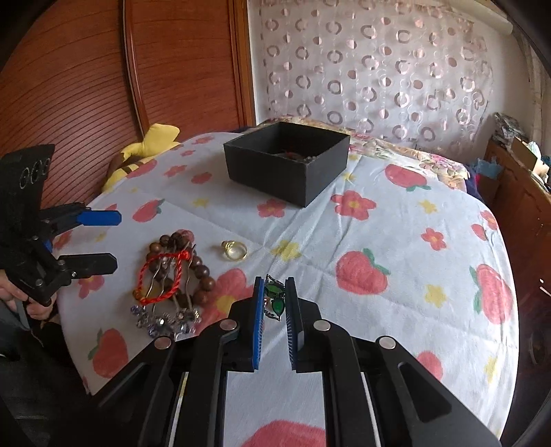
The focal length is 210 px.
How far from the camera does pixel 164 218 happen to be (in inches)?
9.66

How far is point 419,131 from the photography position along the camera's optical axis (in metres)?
1.455

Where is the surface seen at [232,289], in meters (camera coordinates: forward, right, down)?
(0.170, -0.035, 0.048)

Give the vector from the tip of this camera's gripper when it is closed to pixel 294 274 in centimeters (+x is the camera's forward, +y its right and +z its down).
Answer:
(4.8, 1.6, 0.0)

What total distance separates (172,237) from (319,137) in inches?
9.72

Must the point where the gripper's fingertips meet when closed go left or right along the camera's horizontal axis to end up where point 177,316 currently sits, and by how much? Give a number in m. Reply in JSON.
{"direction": "left", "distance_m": 0.073}

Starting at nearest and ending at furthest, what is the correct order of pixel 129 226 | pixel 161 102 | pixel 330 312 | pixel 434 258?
pixel 330 312 → pixel 434 258 → pixel 129 226 → pixel 161 102

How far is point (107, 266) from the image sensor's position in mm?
128

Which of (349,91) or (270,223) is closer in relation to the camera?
(270,223)

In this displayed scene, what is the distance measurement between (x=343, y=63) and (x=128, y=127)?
1.803 metres

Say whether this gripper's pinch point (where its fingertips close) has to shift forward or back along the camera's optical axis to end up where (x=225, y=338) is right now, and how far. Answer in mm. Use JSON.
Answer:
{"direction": "back", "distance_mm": 58}

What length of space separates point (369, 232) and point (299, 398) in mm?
169

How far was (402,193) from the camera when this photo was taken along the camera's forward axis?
0.841 feet

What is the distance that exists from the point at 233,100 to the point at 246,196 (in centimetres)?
121.2

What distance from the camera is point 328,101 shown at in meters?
1.744

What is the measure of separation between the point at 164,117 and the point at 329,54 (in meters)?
1.611

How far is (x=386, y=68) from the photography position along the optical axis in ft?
4.056

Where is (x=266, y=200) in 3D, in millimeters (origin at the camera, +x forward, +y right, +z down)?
(255, -10, -38)

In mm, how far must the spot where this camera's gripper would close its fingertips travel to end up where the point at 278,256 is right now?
65

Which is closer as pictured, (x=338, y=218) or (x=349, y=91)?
(x=338, y=218)

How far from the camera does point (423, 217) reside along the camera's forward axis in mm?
218

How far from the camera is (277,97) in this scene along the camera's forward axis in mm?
1940

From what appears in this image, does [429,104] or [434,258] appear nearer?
[434,258]

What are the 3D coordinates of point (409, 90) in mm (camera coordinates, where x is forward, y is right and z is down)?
(1266, 1184, -1238)

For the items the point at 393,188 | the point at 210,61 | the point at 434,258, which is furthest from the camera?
the point at 210,61

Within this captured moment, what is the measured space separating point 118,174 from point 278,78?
1.956m

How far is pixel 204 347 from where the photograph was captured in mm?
65
